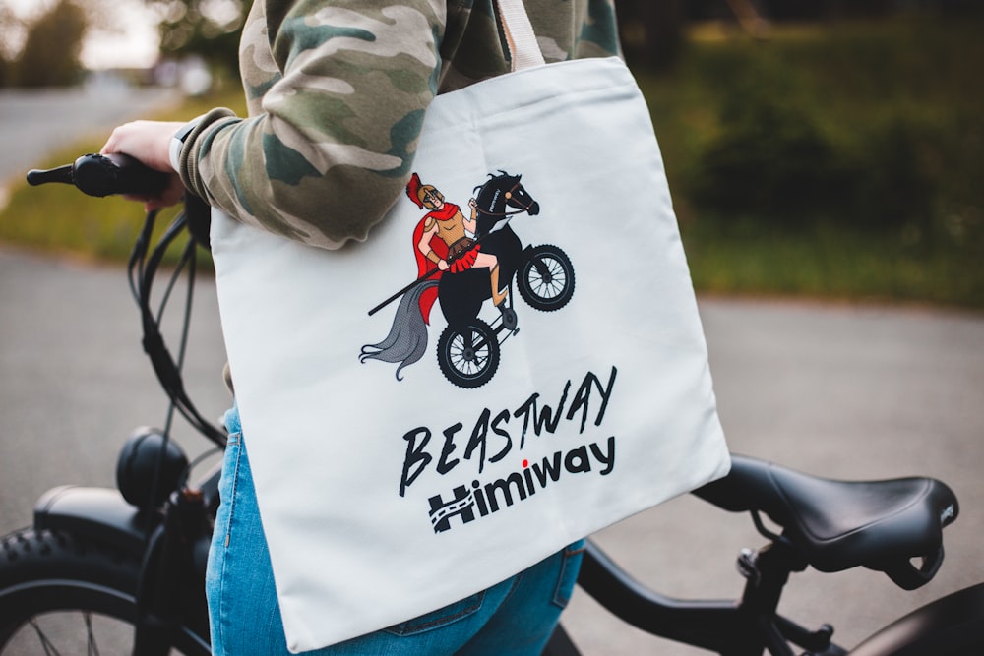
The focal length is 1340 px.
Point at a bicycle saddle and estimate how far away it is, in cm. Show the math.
Pixel: (845, 516)
Edges: (696, 491), (942, 540)
Span in the image = √((942 − 696)² + (540 − 491)²) = 251 px
Real span ≈ 26.6 cm
Depth = focal length × real span ÷ span in the image = 1340 × 26.6 ÷ 251 = 142.0 cm
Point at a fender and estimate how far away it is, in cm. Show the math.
Pixel: (95, 516)
Edges: (34, 504), (153, 530)
Span in the image = √((153 − 34)² + (530 − 504)²) = 122 px
Real span ≈ 14.4 cm
Depth = focal length × real span ÷ span in the image = 1340 × 14.4 ÷ 122 = 158.2 cm
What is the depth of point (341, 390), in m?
1.177
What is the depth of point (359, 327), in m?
1.177
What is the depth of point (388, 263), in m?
1.181
